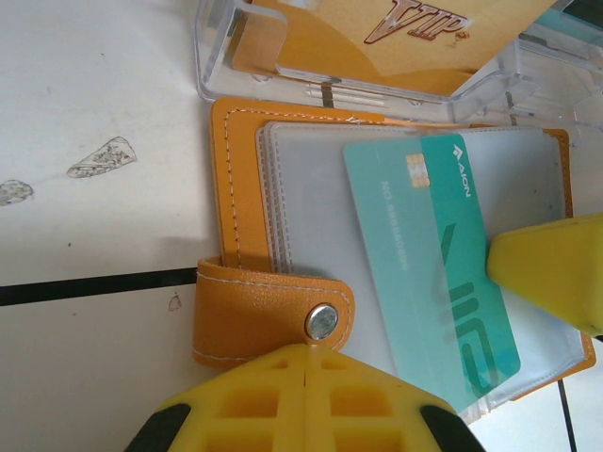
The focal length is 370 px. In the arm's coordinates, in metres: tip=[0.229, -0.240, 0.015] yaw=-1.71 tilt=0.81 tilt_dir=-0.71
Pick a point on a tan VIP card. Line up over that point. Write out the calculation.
Tan VIP card: at (415, 19)
Going straight down, the gripper lands at: (290, 359)
Gap right in the picture ≈ 0.021 m
Gap up in the picture ≈ 0.092 m
Picture right, in the arm's axes = (cos(yaw), sin(yaw)) = (cos(-1.71), sin(-1.71)) = (-0.139, -0.990)
Picture up, in the arm's axes = (-sin(yaw), cos(yaw)) = (0.990, -0.139)
Move = gap right · picture right + gap up · picture up = 0.021 · (-0.139, -0.990) + 0.092 · (0.990, -0.139) = (0.088, -0.034) m
New position = tip + move = (0.229, -0.240) + (0.088, -0.034) = (0.317, -0.274) m
Distance to move = √(0.088² + (-0.034)²) = 0.094 m
Lined up to begin with (within 0.02 m)? 0.094 ≥ 0.02, so no
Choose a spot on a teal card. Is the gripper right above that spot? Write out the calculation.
Teal card: at (429, 254)
Going straight down, the gripper lands at: (290, 359)
Gap right in the picture ≈ 0.042 m
Gap up in the picture ≈ 0.030 m
Picture right, in the arm's axes = (cos(yaw), sin(yaw)) = (cos(-1.71), sin(-1.71)) = (-0.139, -0.990)
Picture up, in the arm's axes = (-sin(yaw), cos(yaw)) = (0.990, -0.139)
Move = gap right · picture right + gap up · picture up = 0.042 · (-0.139, -0.990) + 0.030 · (0.990, -0.139) = (0.024, -0.046) m
New position = tip + move = (0.229, -0.240) + (0.024, -0.046) = (0.253, -0.286) m
Distance to move = √(0.024² + (-0.046)²) = 0.052 m
Lined up (within 0.02 m)? 0.052 ≥ 0.02, so no
